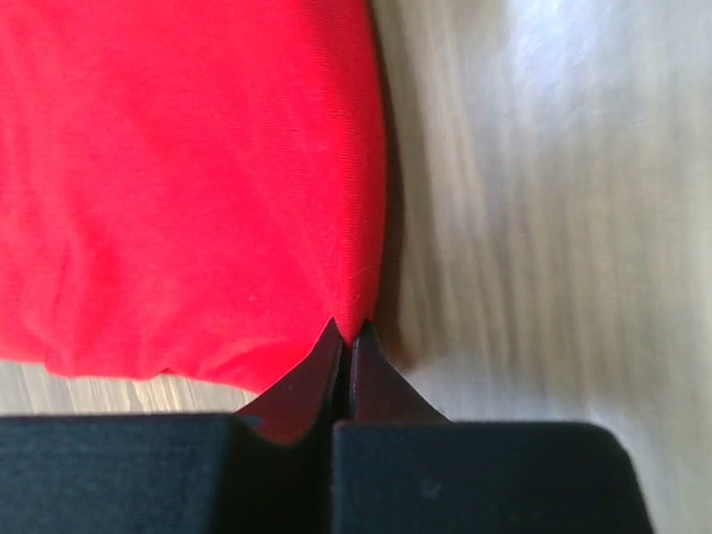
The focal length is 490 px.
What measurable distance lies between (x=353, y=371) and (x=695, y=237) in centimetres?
8.9

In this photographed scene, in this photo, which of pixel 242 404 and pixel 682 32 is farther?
pixel 242 404

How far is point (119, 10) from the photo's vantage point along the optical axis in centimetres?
18.5

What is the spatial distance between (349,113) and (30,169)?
0.627ft

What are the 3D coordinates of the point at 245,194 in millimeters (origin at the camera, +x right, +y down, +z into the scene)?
(-41, -27, 181)

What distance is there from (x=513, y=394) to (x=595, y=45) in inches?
3.93

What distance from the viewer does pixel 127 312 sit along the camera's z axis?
233mm

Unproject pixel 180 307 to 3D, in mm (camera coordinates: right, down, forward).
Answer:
(-75, 17, 211)

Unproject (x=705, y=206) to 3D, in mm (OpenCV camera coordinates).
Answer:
(84, -14, 113)

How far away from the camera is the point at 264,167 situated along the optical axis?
17.1cm

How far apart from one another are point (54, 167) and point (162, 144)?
0.075 meters

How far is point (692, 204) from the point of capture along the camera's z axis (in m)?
0.114

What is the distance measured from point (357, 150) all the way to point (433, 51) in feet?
0.118

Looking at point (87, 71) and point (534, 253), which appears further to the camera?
point (87, 71)

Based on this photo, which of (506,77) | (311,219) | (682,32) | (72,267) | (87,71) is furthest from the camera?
(72,267)

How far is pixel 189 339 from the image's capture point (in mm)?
212

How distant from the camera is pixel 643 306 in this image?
0.124 meters

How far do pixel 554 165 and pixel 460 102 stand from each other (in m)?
0.032

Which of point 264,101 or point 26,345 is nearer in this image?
point 264,101

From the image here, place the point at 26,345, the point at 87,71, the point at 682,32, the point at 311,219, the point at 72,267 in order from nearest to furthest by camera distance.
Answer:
the point at 682,32
the point at 311,219
the point at 87,71
the point at 72,267
the point at 26,345

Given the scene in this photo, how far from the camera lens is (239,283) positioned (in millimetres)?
191

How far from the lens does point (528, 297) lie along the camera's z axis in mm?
140

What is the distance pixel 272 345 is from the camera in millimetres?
189
